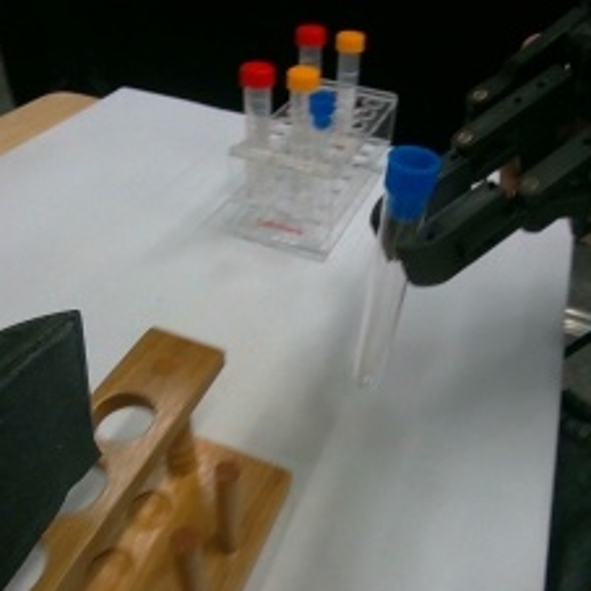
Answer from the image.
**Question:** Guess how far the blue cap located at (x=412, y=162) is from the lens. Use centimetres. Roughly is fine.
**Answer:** 18

